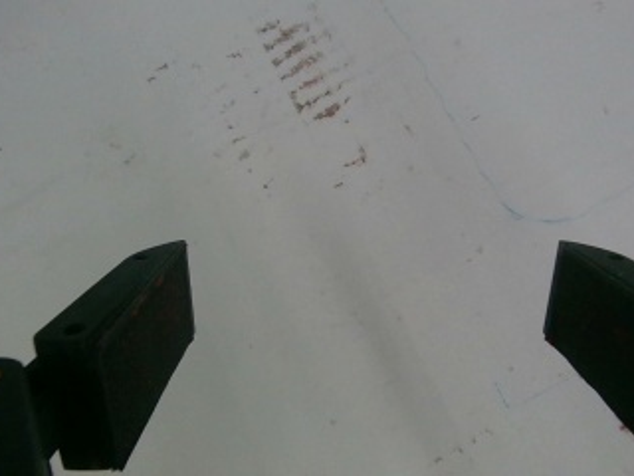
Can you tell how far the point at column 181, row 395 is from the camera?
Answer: 23.3cm
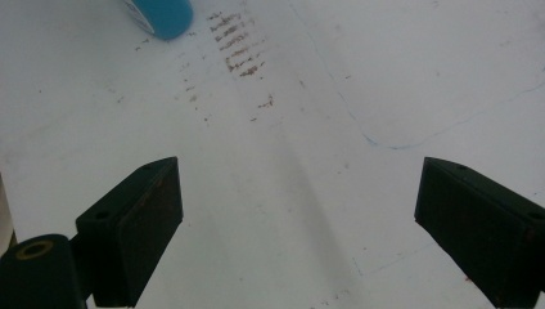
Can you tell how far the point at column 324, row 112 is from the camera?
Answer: 23.5cm
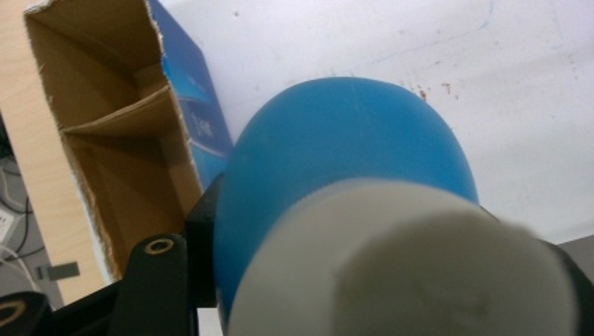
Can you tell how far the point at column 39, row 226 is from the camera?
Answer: 43.7cm
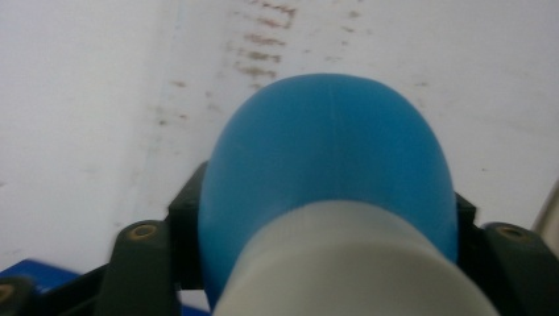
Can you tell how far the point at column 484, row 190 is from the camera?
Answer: 21.5cm
